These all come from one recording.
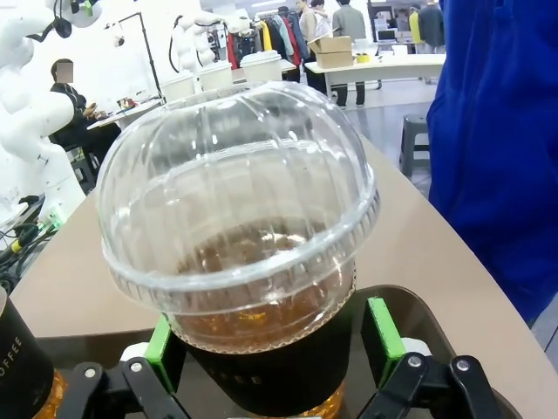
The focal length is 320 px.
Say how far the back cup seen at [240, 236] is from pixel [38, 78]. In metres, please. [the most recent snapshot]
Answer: 3.69 m.
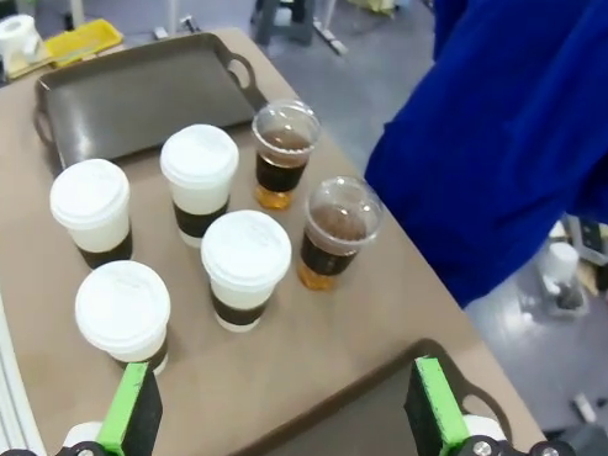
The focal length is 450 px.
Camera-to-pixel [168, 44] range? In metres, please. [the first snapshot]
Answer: 2.34 m.
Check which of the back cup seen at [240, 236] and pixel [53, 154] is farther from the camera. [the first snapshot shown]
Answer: Pixel [53, 154].
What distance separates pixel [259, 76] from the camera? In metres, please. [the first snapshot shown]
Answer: 0.71 m.
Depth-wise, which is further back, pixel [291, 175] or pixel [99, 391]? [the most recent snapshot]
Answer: Pixel [291, 175].
